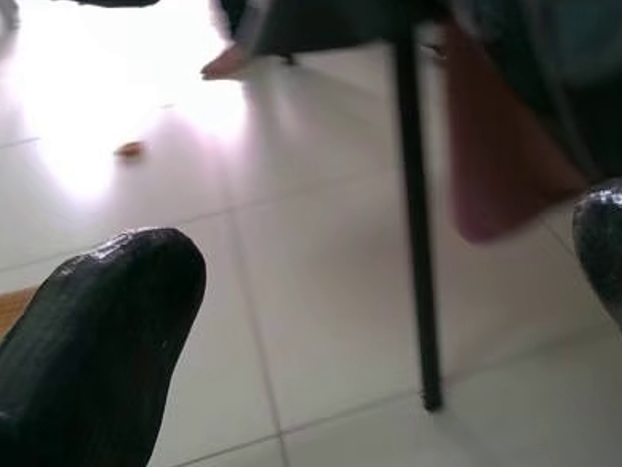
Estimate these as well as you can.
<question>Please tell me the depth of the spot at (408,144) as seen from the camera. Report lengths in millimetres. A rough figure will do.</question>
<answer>Roughly 761 mm</answer>
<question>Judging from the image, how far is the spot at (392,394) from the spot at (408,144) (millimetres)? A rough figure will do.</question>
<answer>Roughly 411 mm</answer>
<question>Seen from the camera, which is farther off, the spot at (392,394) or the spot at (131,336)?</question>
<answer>The spot at (392,394)</answer>
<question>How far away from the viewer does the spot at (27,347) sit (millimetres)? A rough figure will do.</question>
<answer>Roughly 68 mm</answer>
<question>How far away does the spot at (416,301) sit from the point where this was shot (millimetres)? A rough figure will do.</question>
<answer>Roughly 896 mm</answer>
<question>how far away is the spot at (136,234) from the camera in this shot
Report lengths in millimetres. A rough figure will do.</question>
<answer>Roughly 94 mm</answer>
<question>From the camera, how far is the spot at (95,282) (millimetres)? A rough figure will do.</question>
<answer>Roughly 79 mm</answer>
